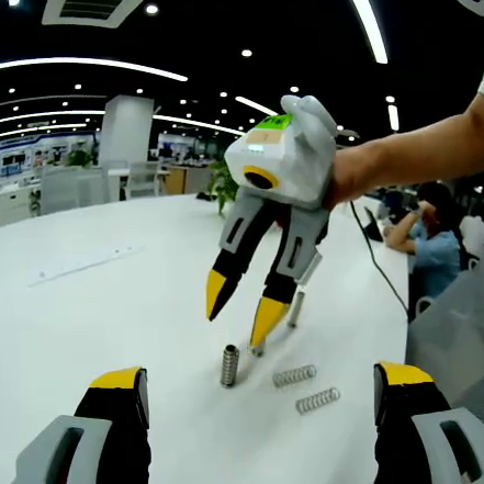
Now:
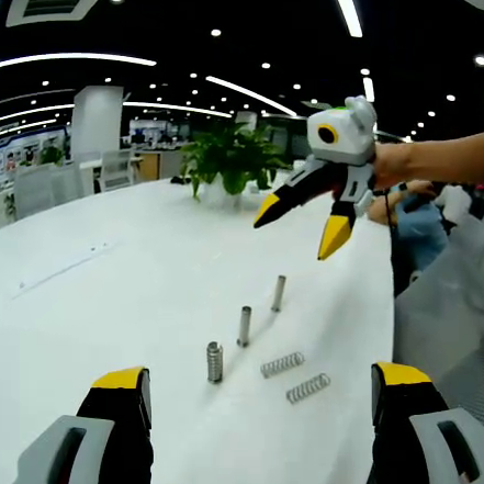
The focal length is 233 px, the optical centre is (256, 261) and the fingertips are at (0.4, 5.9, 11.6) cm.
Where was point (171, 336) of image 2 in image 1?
[187, 340]
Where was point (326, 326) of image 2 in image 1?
[340, 343]
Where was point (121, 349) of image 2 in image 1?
[133, 350]
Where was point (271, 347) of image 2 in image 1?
[285, 359]
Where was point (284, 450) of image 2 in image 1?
[289, 457]
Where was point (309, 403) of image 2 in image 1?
[318, 414]
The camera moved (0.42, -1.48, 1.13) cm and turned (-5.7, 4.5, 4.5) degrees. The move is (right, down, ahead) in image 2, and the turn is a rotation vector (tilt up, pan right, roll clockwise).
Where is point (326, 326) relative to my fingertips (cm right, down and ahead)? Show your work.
Same point in image 1: (340, 343)
Lens distortion: too large to triangulate
Depth ~ 32.6 cm
Right of the camera ~ 10.4 cm
Down from the camera ~ 9.7 cm
Offset = (right, down, depth) - fingertips = (10.4, 9.7, 32.6) - (0.4, 5.9, 11.6) = (10.0, 3.8, 21.0) cm
Between the fingers? no
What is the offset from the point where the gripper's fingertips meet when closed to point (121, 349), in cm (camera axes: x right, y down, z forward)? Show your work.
Same point in image 1: (133, 350)
Lens distortion: too large to triangulate
Depth ~ 23.9 cm
Right of the camera ~ -16.8 cm
Down from the camera ~ 11.0 cm
Offset = (right, down, depth) - fingertips = (-16.8, 11.0, 23.9) - (0.4, 5.9, 11.6) = (-17.2, 5.1, 12.3) cm
Between the fingers? no
